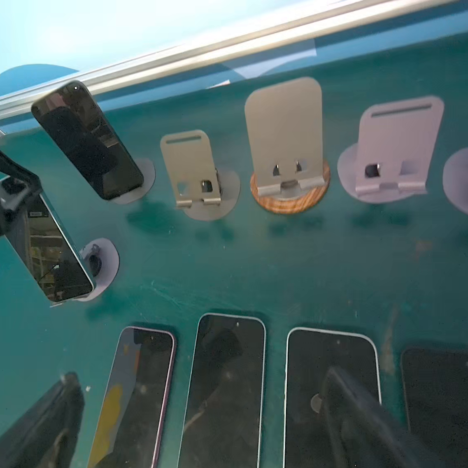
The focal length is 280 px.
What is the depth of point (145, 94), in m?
0.524
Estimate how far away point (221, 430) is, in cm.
24.6
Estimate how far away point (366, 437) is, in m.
0.073
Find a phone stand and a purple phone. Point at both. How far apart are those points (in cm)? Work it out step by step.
Phone stand: pixel (383, 167), depth ≈ 26.3 cm
Purple phone: pixel (125, 450), depth ≈ 26.7 cm
Offset across the image ≈ 35.3 cm
Depth offset = 26.7 − 26.3 = 0.4 cm
Distance = √(offset across the image² + depth offset²) = √(35.3² + 0.4²) = 35.3 cm
